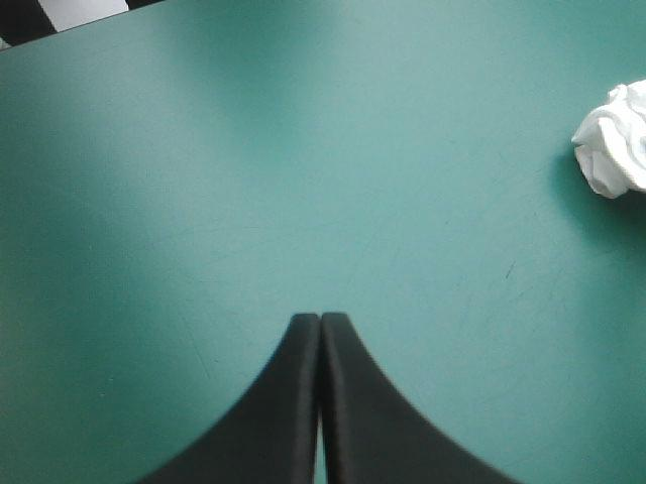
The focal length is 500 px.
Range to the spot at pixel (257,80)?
The spot at pixel (257,80) sits 59.3 centimetres from the camera.

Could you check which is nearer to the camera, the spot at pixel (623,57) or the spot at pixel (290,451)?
In the depth comparison of the spot at pixel (623,57) and the spot at pixel (290,451), the closer one is the spot at pixel (290,451).

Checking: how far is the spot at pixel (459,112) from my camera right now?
Looking through the camera, the spot at pixel (459,112) is about 58.8 centimetres away.

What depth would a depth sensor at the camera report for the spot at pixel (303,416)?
From the lens, the spot at pixel (303,416) is about 7.5 centimetres away.

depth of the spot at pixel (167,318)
In this image, the depth of the spot at pixel (167,318) is roughly 45.5 centimetres.

